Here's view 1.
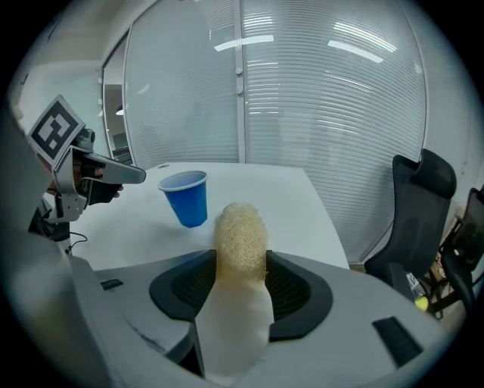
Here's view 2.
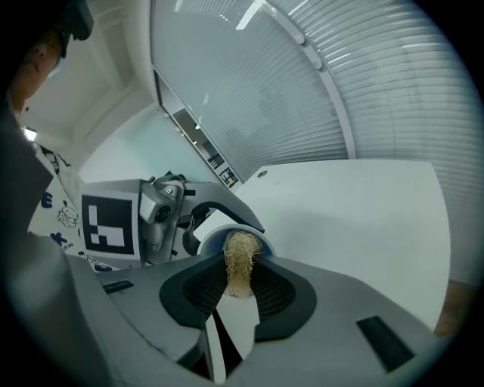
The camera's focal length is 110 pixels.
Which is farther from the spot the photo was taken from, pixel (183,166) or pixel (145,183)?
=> Pixel (183,166)
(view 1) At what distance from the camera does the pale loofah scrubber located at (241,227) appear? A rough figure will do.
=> 105 mm
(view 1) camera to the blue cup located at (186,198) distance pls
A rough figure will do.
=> 144 mm
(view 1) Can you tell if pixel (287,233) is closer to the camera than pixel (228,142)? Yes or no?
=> Yes
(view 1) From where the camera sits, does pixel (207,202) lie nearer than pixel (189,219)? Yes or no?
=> No
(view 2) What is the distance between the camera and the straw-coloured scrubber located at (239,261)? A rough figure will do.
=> 91 mm
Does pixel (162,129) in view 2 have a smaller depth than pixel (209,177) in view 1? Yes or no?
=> No
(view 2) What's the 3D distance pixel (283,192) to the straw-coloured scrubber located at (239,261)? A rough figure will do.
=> 343 mm
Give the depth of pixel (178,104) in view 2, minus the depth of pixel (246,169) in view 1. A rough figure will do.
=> 1127 mm
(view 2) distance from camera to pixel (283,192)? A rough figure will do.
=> 392 mm
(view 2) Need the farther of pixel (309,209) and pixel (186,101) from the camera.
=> Pixel (186,101)
